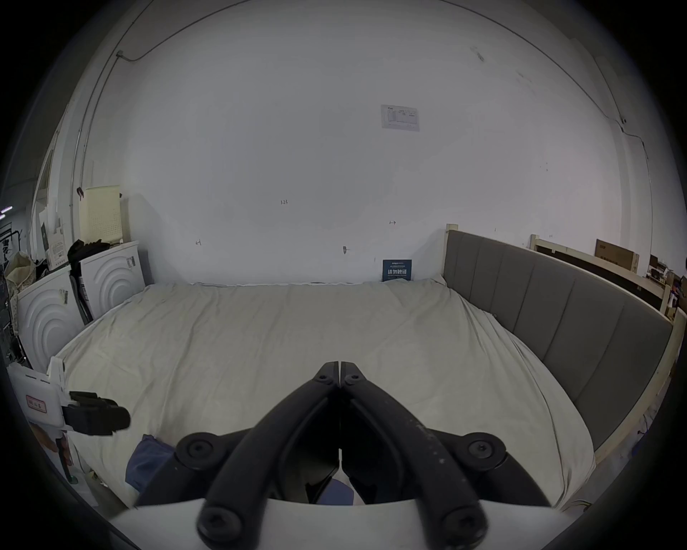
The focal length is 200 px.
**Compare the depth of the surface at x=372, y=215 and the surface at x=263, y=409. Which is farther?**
The surface at x=372, y=215.

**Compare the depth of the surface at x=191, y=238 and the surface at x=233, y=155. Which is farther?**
The surface at x=191, y=238.

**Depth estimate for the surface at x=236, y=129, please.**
90.3 centimetres.

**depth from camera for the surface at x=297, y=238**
112.1 centimetres.

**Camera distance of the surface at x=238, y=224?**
108.8 centimetres.

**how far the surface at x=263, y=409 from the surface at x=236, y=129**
137.2 centimetres.

